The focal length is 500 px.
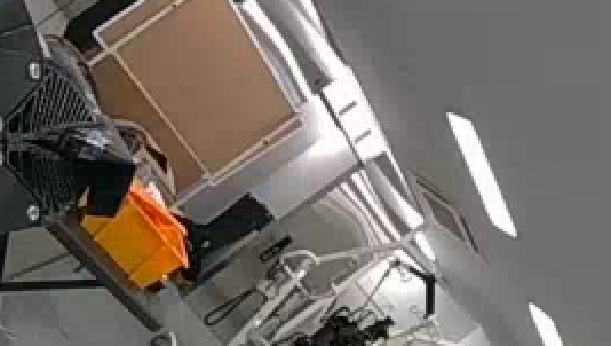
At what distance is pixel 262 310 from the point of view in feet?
11.66

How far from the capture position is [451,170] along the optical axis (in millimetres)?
4679

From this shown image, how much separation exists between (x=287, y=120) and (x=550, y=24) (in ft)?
6.47

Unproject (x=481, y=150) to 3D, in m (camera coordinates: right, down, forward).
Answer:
(1.314, -0.182, 3.917)

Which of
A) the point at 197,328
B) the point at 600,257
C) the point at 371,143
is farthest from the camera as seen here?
the point at 371,143

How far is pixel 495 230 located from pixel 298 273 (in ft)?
6.54

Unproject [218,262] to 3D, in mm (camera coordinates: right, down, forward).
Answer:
(-887, 894, 5007)

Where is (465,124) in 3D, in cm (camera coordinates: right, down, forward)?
(118.8, -36.9, 387.1)

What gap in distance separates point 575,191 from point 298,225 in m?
2.66

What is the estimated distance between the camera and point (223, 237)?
5.25m

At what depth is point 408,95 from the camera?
4.51m

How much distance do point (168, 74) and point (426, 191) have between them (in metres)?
3.21

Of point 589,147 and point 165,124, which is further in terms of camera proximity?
point 165,124

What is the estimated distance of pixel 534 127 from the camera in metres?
3.26

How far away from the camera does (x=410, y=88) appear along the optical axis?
439.6cm

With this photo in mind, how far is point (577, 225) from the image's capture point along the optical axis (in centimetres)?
349.6

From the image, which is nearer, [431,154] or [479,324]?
[431,154]

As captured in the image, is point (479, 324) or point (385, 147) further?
point (479, 324)

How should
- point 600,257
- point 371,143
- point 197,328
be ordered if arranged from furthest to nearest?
point 371,143 → point 197,328 → point 600,257

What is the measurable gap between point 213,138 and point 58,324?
1780mm

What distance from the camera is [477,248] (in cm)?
523.6

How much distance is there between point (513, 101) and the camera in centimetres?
329.1

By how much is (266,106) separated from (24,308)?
2262mm
